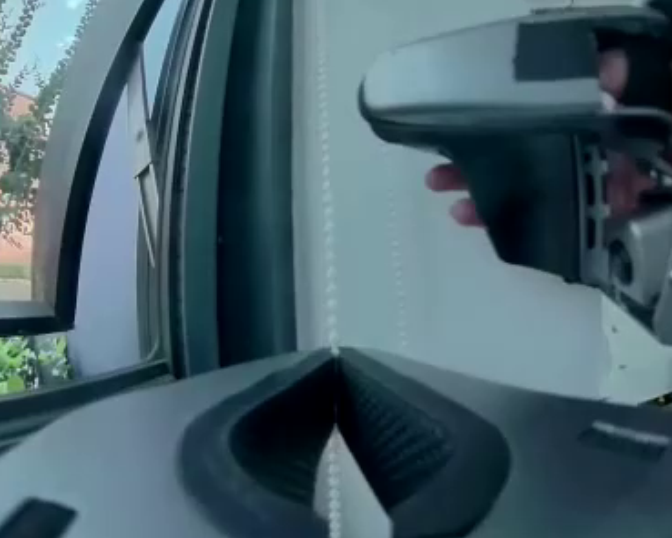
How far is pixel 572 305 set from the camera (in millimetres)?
158

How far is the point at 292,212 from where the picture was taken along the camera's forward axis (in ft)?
0.73

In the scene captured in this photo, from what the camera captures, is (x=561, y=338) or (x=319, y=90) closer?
(x=561, y=338)

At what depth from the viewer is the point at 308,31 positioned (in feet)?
0.71

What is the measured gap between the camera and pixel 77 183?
226mm

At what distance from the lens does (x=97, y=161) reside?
0.24 metres

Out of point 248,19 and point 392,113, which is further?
point 248,19

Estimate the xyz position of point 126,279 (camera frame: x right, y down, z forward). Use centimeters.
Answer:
(-21.5, 1.9, 24.6)

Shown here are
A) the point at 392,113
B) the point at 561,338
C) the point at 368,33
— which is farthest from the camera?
the point at 368,33

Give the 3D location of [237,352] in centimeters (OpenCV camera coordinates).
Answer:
(-7.4, 6.5, 20.3)

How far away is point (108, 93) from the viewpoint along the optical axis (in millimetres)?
218

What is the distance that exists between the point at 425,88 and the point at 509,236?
76 mm

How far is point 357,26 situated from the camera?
0.20m

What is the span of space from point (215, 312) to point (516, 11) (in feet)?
1.14

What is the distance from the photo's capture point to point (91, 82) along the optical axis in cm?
20.8

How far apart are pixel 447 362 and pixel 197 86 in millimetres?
271

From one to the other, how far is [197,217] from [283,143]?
9.6 centimetres

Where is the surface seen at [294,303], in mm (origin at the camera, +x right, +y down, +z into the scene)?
(-34, 28, 223)

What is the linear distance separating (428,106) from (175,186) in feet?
0.55

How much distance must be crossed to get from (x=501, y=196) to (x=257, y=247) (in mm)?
161

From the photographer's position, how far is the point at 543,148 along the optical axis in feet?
0.28

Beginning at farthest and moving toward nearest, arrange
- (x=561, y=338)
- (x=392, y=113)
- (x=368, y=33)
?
(x=368, y=33)
(x=561, y=338)
(x=392, y=113)
